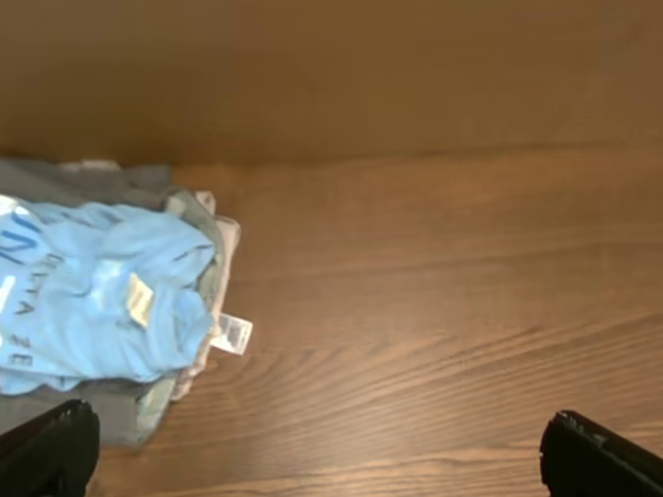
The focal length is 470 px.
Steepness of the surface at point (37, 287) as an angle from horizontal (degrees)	8
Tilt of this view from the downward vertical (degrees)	27
